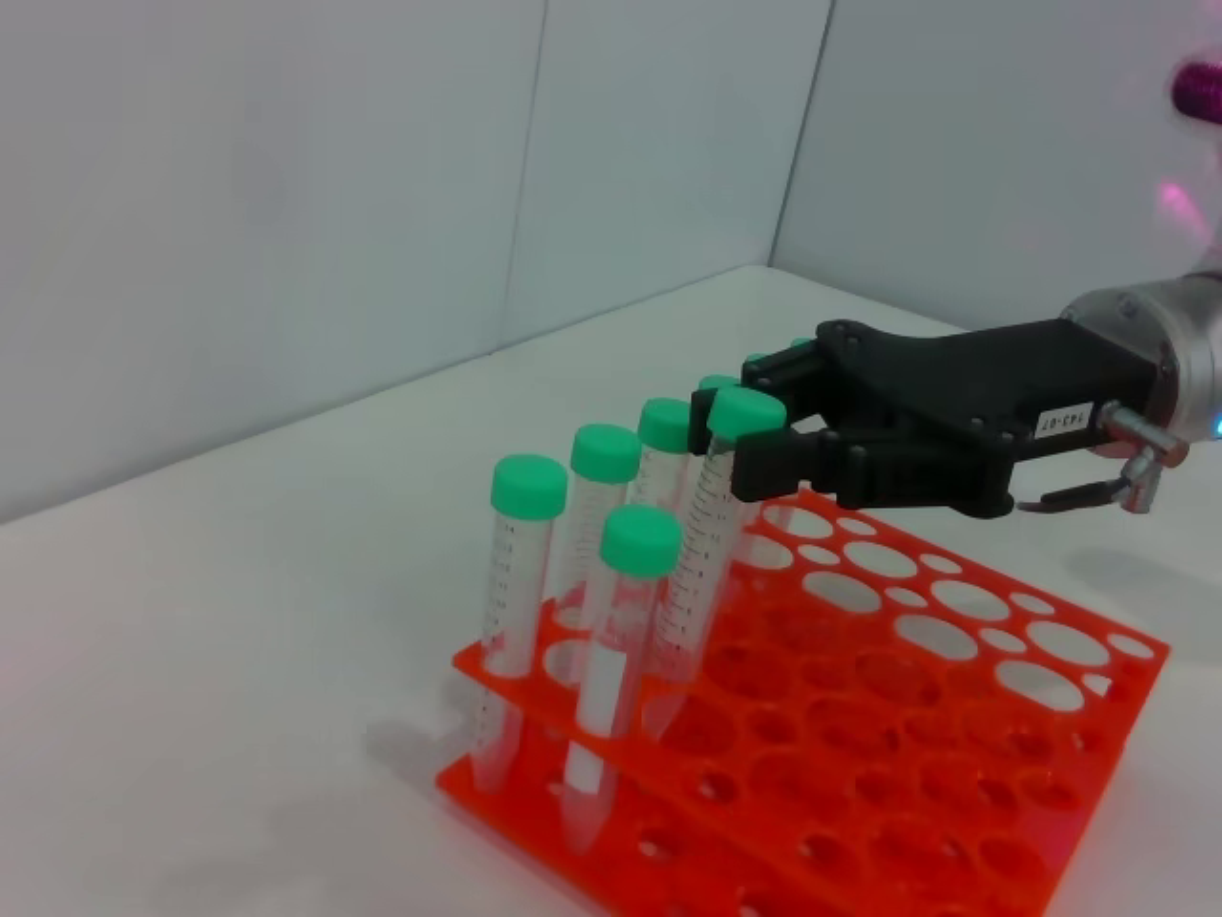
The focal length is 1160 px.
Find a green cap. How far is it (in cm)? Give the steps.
Position in the image: (527, 482)
Edge pixels: (493, 488), (566, 488)
Size in the image = 566 - 493 = 73 px
True size ~ 1.9 cm
Distance = focal length * true size / size in the image = 1160 * 1.9 / 73 = 30.2 cm
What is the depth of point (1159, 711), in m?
0.482
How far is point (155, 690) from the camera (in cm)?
38.1
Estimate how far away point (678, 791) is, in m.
0.308
